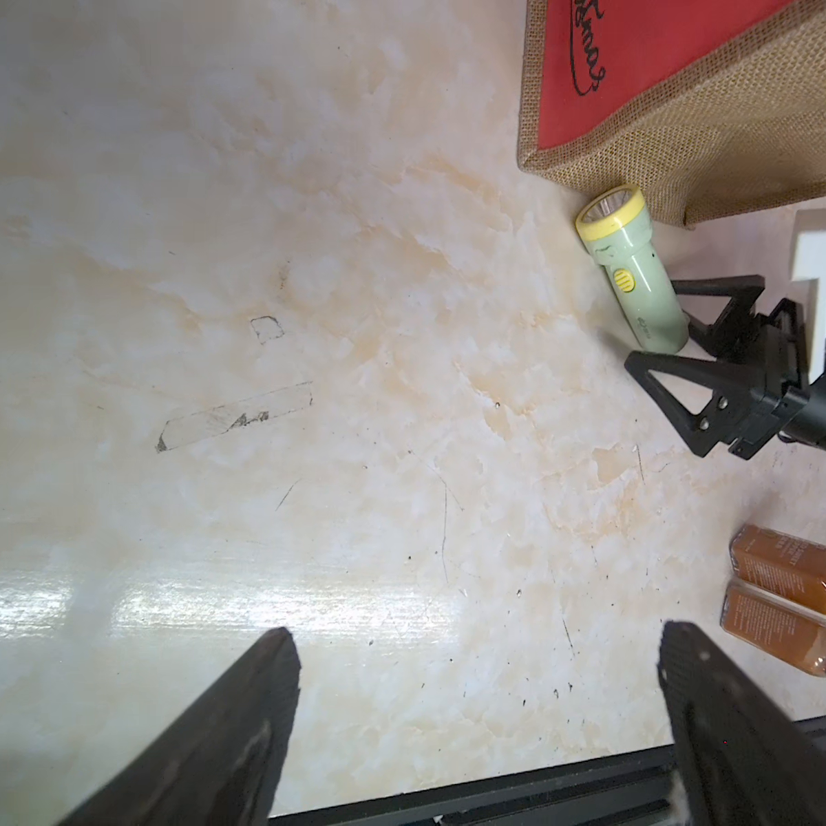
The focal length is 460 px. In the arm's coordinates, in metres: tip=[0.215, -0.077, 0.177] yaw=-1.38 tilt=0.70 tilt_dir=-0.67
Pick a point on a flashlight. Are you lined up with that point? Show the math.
Flashlight: pixel (635, 283)
Spot straight below the gripper: (299, 491)
Gap right in the image ≈ 0.219 m
Gap up in the image ≈ 0.116 m
Image right, in the arm's axes = (cos(yaw), sin(yaw)) = (cos(-1.38), sin(-1.38)) = (0.190, -0.982)
Image up, in the arm's axes = (-sin(yaw), cos(yaw)) = (0.982, 0.190)
Move = gap right × image right + gap up × image up = 0.219 × (0.190, -0.982) + 0.116 × (0.982, 0.190) = (0.156, -0.193) m
Target = tip + move = (0.215, -0.077) + (0.156, -0.193) = (0.371, -0.270) m
Length of the move = √(0.156² + (-0.193)²) = 0.248 m
Lined up (within 0.02 m)? 0.248 ≥ 0.02, so no
